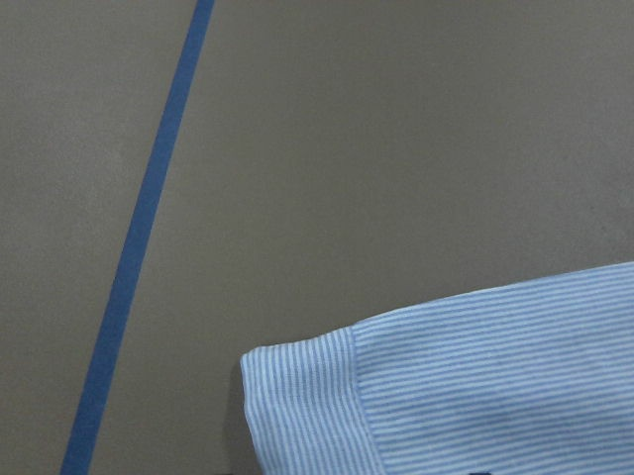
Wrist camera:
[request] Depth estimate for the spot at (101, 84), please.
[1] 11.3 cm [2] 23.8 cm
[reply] 2
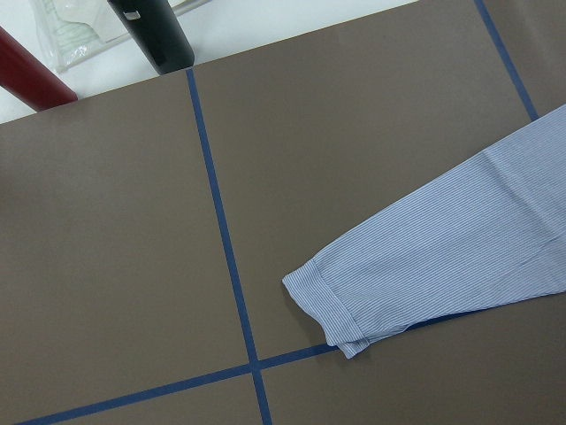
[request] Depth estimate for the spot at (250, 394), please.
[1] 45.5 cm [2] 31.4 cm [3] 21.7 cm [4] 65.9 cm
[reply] 1
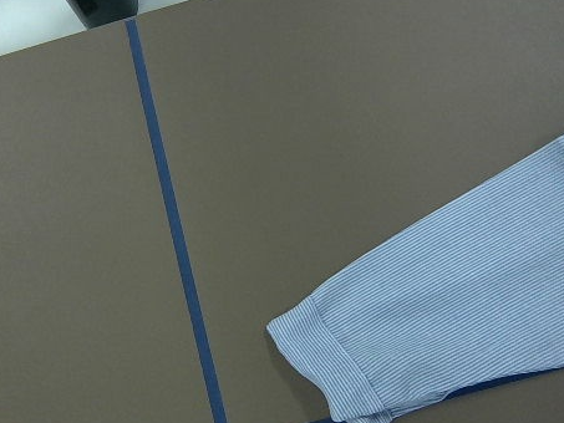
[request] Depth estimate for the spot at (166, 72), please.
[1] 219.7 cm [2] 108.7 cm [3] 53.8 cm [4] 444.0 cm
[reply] 3
